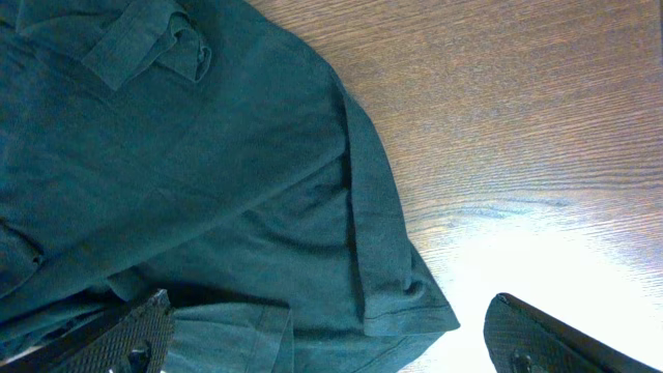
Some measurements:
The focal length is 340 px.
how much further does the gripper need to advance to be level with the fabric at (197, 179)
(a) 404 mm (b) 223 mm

b

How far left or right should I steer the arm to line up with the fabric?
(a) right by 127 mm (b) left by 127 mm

b

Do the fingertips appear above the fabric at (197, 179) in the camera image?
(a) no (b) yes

a

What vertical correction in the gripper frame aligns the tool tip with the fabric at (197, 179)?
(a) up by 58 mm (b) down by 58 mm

b

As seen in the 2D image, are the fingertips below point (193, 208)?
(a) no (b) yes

b

